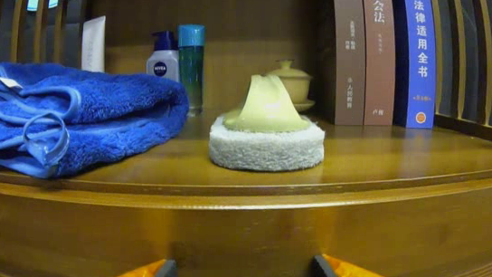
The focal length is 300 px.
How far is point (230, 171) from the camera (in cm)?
16.2
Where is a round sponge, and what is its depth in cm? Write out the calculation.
Location: (246, 151)
Endpoints: (209, 143), (322, 144)
Size in the image = sqrt((322 - 209)**2 + (144 - 143)**2) = 113 px
Real size ~ 6.7 cm
Depth = focal length * real size / size in the image = 300 * 6.7 / 113 = 17.8 cm
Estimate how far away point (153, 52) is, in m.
0.41
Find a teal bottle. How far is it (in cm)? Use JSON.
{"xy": [189, 35], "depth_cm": 36.5}
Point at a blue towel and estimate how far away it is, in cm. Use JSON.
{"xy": [61, 119], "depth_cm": 13.2}
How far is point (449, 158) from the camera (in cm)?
17.4
